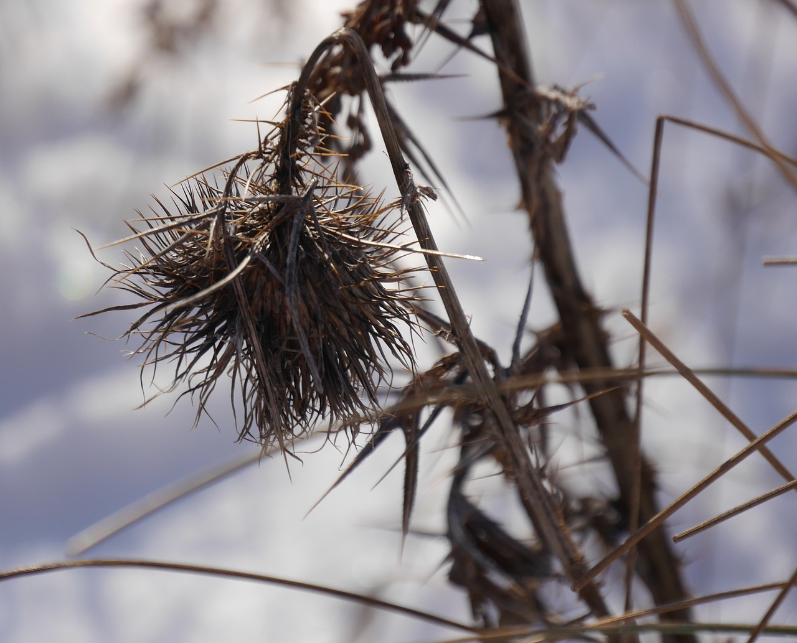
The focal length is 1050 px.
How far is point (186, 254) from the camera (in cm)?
13.3
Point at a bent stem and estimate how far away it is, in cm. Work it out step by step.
Location: (457, 318)
Edges: (325, 39), (596, 612)
Span in the image = √((596 − 325)² + (612 − 39)²) = 634 px
Physical span ≈ 8.5 cm
Distance = focal length × physical span ÷ span in the image = 1050 × 8.5 ÷ 634 = 14.1 cm
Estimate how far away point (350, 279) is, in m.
0.134
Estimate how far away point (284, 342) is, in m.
0.132
